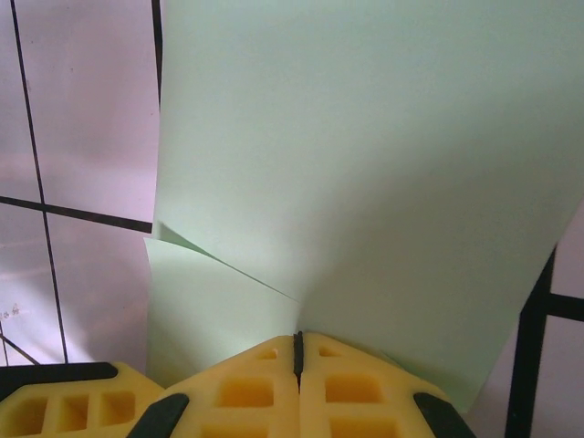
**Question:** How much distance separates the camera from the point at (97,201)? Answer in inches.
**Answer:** 5.6 in

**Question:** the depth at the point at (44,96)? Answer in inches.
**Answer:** 6.1 in

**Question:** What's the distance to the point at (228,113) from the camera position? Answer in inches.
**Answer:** 3.8 in

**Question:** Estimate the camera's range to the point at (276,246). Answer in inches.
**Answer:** 3.7 in

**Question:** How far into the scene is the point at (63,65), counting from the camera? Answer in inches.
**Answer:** 5.5 in

